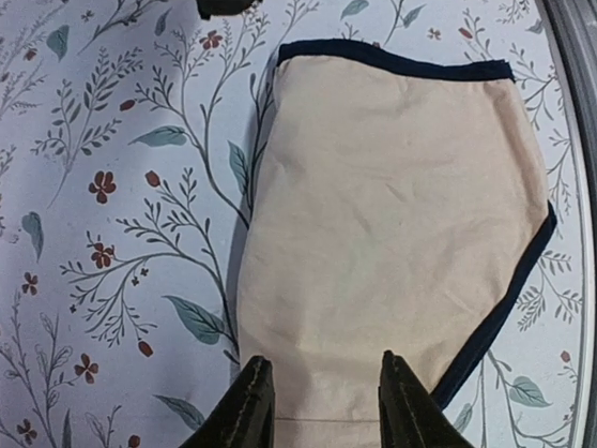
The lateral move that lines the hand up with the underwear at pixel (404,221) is 1.4 inches right.
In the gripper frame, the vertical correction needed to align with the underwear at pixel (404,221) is 0.1 inches up.
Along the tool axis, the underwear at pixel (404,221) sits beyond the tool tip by 3.1 inches.
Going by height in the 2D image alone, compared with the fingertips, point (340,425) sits lower.
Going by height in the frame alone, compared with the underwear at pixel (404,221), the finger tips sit lower.
